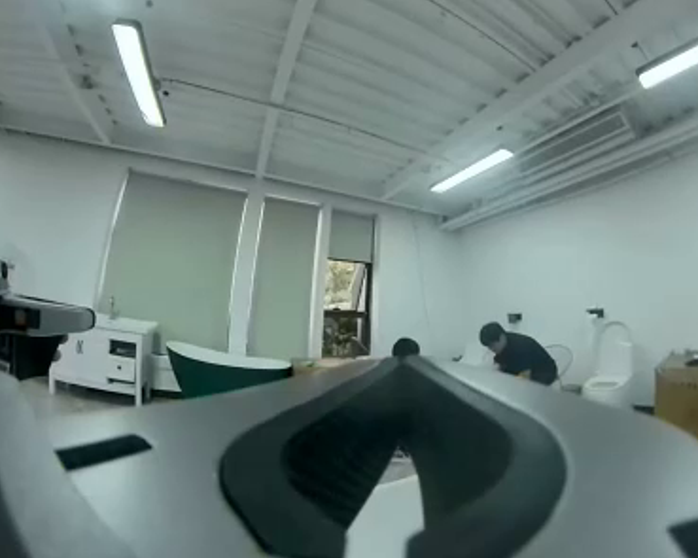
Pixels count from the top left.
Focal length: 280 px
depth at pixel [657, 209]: 1.7 meters.
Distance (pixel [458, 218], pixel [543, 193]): 1.4 meters.
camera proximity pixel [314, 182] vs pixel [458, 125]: Pixel [458, 125].
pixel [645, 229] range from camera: 1.9 meters.
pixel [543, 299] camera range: 3.1 meters.
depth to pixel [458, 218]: 4.0 meters.
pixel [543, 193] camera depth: 2.7 meters.
